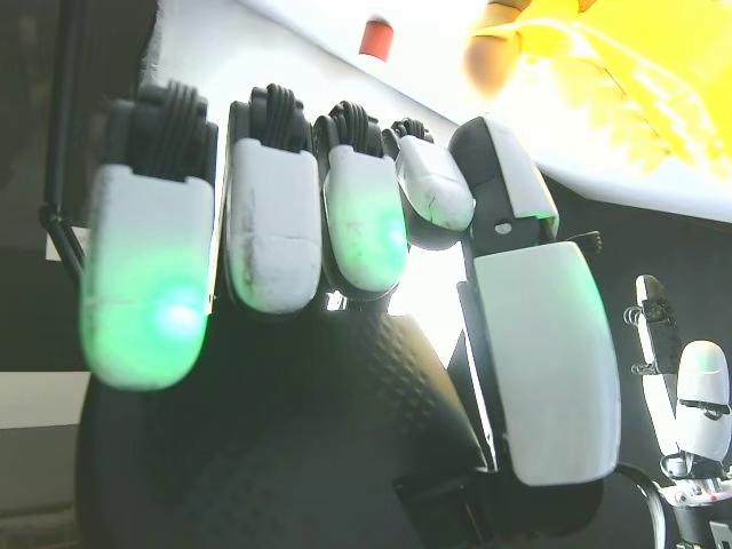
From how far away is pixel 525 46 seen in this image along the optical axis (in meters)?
0.262

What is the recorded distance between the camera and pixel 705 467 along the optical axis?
298mm

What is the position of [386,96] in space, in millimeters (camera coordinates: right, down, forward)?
(23, -264, 503)

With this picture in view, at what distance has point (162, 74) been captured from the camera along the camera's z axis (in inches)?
14.78

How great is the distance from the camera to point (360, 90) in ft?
1.578

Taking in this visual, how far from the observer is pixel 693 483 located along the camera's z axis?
0.301 m

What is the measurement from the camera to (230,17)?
387 millimetres

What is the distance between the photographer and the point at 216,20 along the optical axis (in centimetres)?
38.2

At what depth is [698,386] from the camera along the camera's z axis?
0.303 meters

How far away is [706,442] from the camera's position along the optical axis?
298 mm
